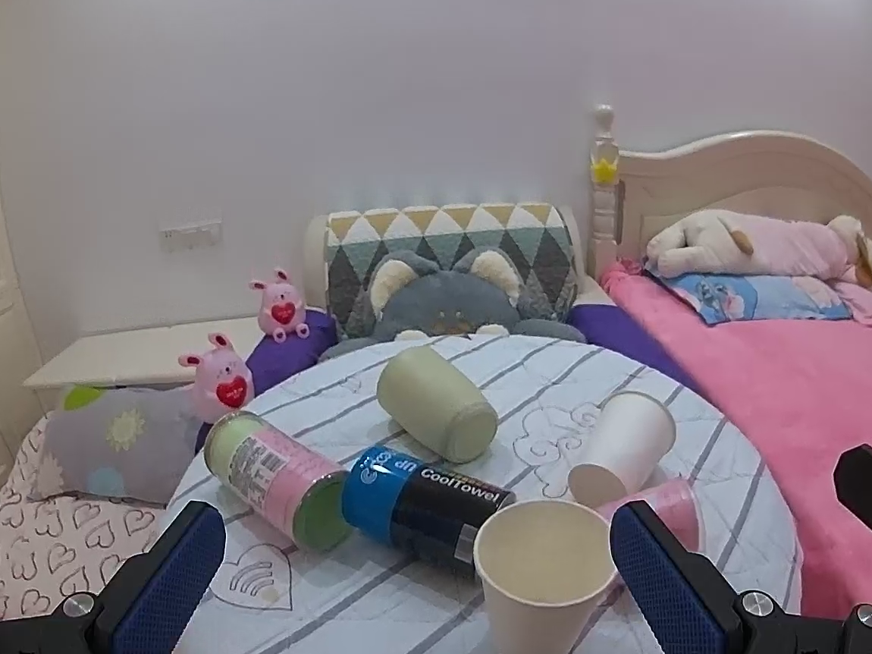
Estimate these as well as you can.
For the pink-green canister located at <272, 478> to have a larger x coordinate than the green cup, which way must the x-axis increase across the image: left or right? left
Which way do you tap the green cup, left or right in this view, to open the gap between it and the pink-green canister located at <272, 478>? right
